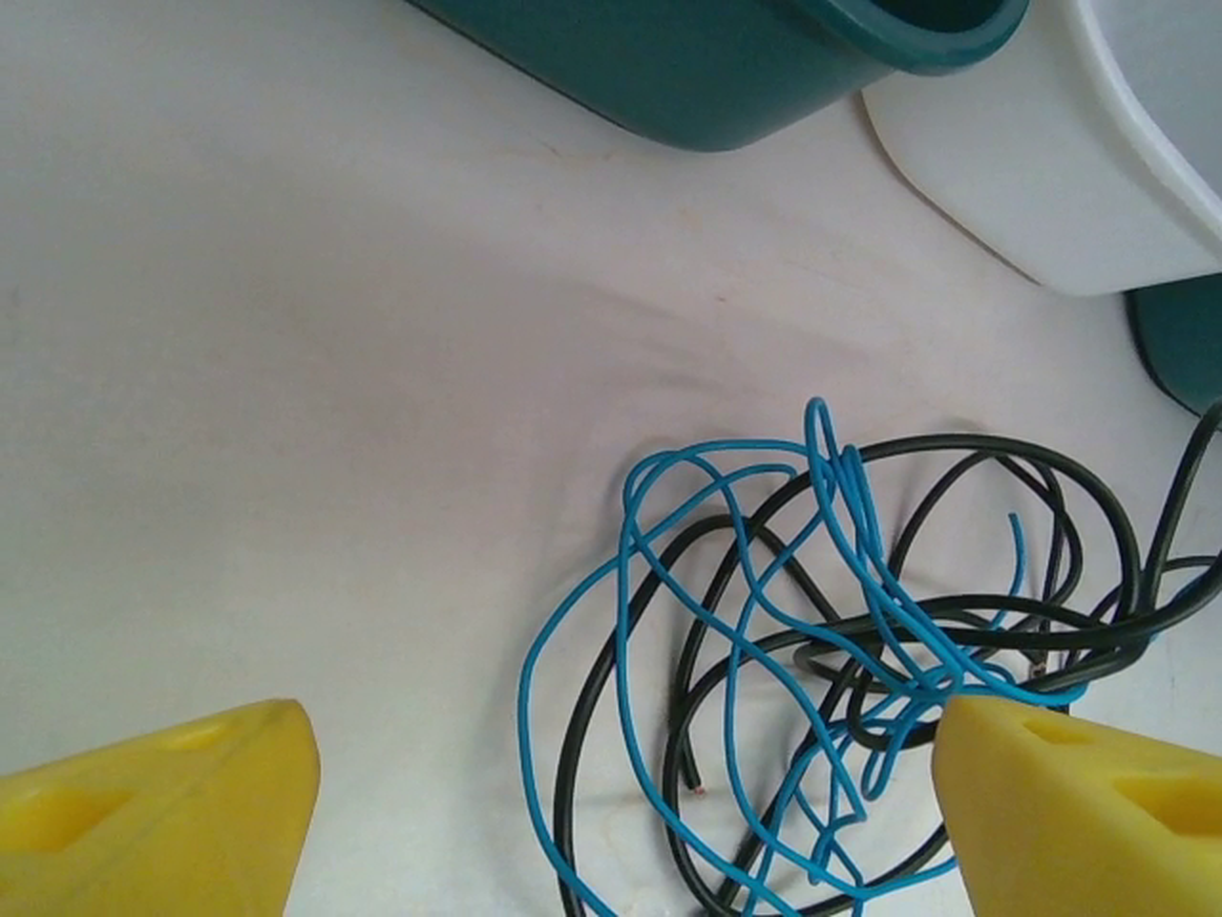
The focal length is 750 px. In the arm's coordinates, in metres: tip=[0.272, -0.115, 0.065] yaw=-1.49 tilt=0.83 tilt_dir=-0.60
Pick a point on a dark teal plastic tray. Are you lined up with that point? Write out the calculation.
Dark teal plastic tray: pixel (697, 75)
Going straight down, the gripper lands at: (464, 691)
Error right in the picture ~ 0.027 m
Error up in the picture ~ 0.111 m
Picture right, in the arm's axes = (cos(yaw), sin(yaw)) = (cos(-1.49), sin(-1.49)) = (0.081, -0.997)
Picture up, in the arm's axes = (-sin(yaw), cos(yaw)) = (0.997, 0.081)
Move = error right * picture right + error up * picture up = 0.027 * (0.081, -0.997) + 0.111 * (0.997, 0.081) = (0.113, -0.018) m
New position = tip + move = (0.272, -0.115) + (0.113, -0.018) = (0.385, -0.133) m
Distance to move = sqrt(0.113**2 + (-0.018)**2) = 0.114 m
Lined up (within 0.02 m)? 0.114 >= 0.02, so no
